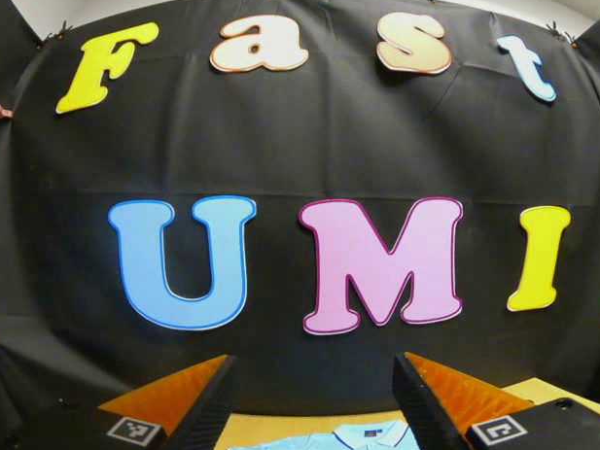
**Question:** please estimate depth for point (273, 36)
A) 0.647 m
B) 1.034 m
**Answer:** A)

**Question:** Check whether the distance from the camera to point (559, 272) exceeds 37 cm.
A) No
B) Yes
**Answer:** B)

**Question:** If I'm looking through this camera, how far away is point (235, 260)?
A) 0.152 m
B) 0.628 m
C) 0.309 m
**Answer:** B)

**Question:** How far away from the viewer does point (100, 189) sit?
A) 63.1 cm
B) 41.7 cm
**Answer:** A)

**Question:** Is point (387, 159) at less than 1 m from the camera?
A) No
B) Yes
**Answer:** B)

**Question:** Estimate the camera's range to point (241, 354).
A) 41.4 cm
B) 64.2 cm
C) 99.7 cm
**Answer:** B)

